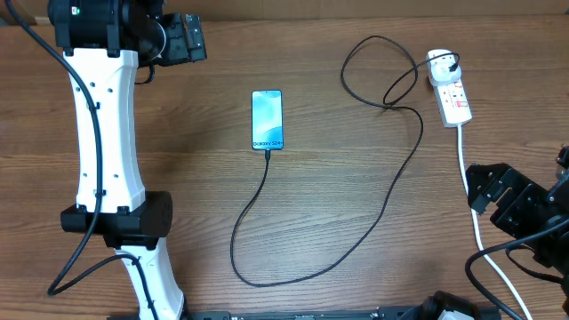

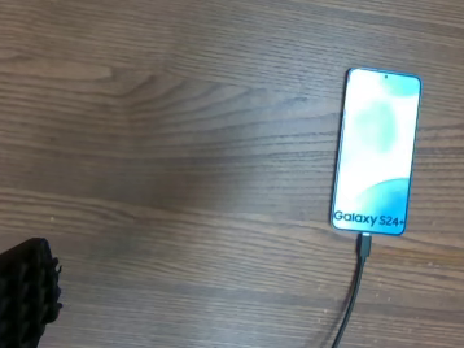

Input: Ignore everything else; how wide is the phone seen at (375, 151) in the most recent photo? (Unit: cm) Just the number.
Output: 7.4
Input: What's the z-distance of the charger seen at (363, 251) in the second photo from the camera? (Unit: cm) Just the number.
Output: 41.0
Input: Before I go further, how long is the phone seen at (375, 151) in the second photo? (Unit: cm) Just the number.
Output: 15.8
